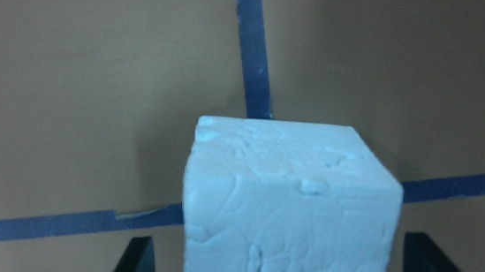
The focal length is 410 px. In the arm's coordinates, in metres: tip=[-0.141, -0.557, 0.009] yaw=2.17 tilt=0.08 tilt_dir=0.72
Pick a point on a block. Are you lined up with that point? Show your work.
Block: at (291, 206)
Going straight down, the gripper lands at: (273, 223)
Offset right in the picture: about 0.002 m
Offset up in the picture: about 0.038 m
Picture right, in the arm's axes = (cos(yaw), sin(yaw)) = (cos(2.17), sin(2.17)) = (-0.564, 0.826)
Picture up, in the arm's axes = (-sin(yaw), cos(yaw)) = (-0.826, -0.564)
Move = offset right * picture right + offset up * picture up = 0.002 * (-0.564, 0.826) + 0.038 * (-0.826, -0.564) = (-0.033, -0.020) m
Goal = tip + move = (-0.141, -0.557) + (-0.033, -0.020) = (-0.174, -0.577) m
Length of the move = sqrt((-0.033)^2 + (-0.020)^2) = 0.039 m
Lined up (within 0.02 m)? 0.039 >= 0.02, so no
